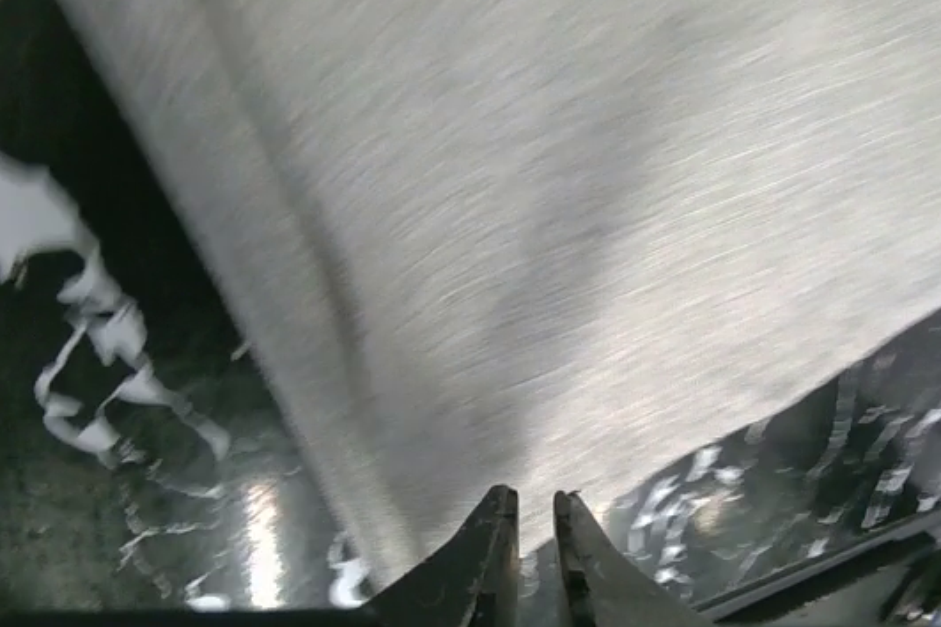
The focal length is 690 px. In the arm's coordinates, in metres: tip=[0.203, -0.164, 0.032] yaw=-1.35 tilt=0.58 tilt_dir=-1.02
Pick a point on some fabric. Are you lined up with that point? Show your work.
Fabric: at (536, 236)
Spot straight below the gripper: (472, 424)
Error right in the picture ~ 0.017 m
Error up in the picture ~ 0.045 m
Picture right, in the arm's axes = (cos(yaw), sin(yaw)) = (cos(-1.35), sin(-1.35)) = (0.219, -0.976)
Picture up, in the arm's axes = (-sin(yaw), cos(yaw)) = (0.976, 0.219)
Move = error right * picture right + error up * picture up = 0.017 * (0.219, -0.976) + 0.045 * (0.976, 0.219) = (0.048, -0.007) m
Target = tip + move = (0.203, -0.164) + (0.048, -0.007) = (0.251, -0.171) m
Length of the move = sqrt(0.048**2 + (-0.007)**2) = 0.049 m
Lined up (within 0.02 m)? 0.049 >= 0.02, so no
